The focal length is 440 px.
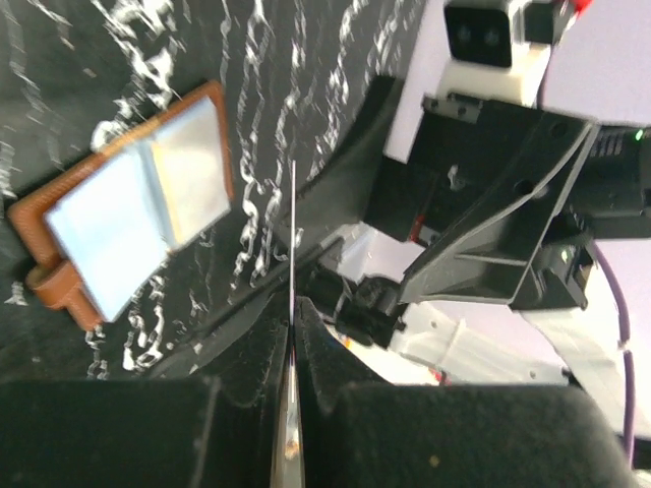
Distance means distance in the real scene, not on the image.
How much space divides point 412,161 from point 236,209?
6.66 inches

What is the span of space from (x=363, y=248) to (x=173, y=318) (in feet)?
1.734

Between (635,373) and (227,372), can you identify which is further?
(635,373)

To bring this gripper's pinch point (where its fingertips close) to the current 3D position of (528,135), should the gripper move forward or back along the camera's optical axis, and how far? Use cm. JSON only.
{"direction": "forward", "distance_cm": 8.3}

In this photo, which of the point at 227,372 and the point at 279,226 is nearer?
the point at 227,372

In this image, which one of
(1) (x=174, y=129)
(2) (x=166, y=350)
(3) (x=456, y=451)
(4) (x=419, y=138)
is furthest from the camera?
(2) (x=166, y=350)

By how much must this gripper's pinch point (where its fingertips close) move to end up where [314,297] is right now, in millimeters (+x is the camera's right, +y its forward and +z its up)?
(-3, 435, -52)

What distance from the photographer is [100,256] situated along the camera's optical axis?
9.76 inches

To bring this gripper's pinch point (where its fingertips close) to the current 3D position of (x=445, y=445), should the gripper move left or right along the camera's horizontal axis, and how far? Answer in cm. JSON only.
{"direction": "right", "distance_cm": 2.0}

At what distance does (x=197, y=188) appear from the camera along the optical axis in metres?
0.311

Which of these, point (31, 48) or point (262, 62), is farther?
point (262, 62)

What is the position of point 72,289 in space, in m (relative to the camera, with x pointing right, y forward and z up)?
(-0.142, 0.236, -0.025)

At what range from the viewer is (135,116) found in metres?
0.251

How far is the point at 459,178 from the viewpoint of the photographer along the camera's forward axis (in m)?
0.271

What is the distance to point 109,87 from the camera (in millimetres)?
228

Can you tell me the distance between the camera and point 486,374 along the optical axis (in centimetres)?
51.4

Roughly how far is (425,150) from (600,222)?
0.128 metres

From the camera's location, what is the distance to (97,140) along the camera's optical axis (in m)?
0.234

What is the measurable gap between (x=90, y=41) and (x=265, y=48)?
0.155 metres

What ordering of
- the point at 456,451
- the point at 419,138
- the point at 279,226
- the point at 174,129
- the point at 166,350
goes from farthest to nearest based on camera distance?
the point at 279,226 → the point at 166,350 → the point at 419,138 → the point at 174,129 → the point at 456,451

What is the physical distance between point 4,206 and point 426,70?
25.70 inches

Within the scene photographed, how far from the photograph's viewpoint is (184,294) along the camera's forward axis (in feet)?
1.220

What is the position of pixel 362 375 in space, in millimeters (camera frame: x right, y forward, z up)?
(6, 78, -23)

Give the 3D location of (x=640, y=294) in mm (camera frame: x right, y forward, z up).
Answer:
(473, 687, -76)

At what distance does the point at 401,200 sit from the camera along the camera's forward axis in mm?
296

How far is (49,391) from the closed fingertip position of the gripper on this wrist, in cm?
11.8

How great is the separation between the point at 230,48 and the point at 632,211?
0.923 feet
